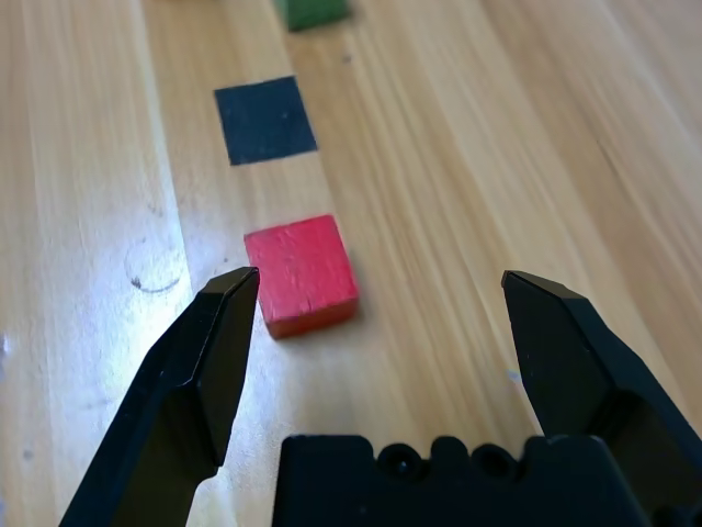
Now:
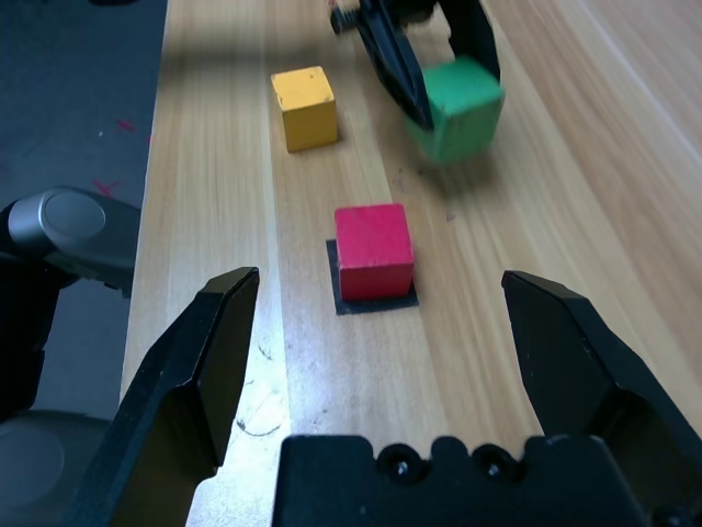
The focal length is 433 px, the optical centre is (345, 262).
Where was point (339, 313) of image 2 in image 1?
[232, 164]
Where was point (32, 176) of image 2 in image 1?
out of view
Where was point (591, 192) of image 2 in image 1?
[483, 24]
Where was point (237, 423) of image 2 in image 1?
[133, 282]
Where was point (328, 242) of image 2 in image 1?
[214, 95]
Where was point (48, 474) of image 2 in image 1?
out of view
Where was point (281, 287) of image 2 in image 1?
[166, 145]
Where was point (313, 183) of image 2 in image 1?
[191, 35]
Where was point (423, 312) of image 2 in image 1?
[321, 155]
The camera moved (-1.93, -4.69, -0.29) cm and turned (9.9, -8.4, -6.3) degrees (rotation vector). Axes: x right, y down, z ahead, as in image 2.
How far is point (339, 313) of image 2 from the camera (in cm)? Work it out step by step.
In image 1: (232, 164)
Lens distortion: small
Without the rotation = (232, 164) rotated by (-9.9, 8.4, 6.3) degrees = (306, 234)
Parallax in y = 234 − 313 = -79 px
Pixels from centre = 234 − 262 = -28 px
Depth = (focal length × move down − pixels from centre × move ahead) ÷ parallax = (433 × (-4.69) − (-28) × (-0.29)) ÷ (-79) = (-2030.77 − 8.12) ÷ (-79) = -2038.89 ÷ (-79) = 25.8 cm
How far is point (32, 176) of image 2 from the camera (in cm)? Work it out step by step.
In image 1: out of view, so can't triangulate
Depth by eye ≈ 131.6 cm
